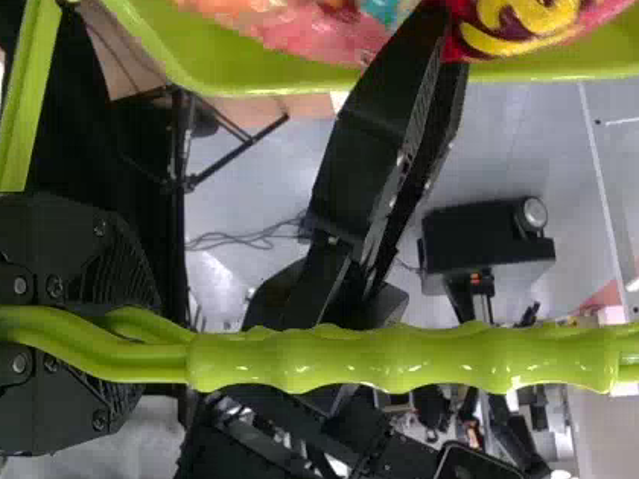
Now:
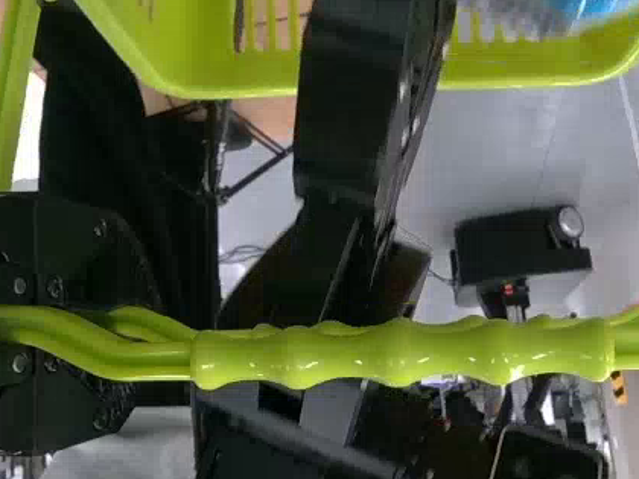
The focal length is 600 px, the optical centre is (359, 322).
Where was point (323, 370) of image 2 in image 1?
moved
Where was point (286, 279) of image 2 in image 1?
moved
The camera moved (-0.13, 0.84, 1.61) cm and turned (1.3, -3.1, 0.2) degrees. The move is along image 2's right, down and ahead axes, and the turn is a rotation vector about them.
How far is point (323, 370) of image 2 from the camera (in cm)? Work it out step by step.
Match in image 1: it moved, so can't triangulate
Depth ≈ 13.2 cm
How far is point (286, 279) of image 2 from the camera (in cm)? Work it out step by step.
Match in image 1: it moved, so can't triangulate
Depth ≈ 18.0 cm
